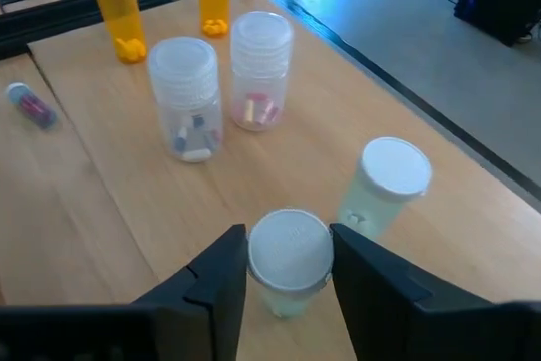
the shelf board near <96, 212> left-right relation to gripper: left
fingertips to the shelf board near <96, 212> along approach axis (mm): 198
jaw tip to the white cap near <291, 241> distance (mm): 11
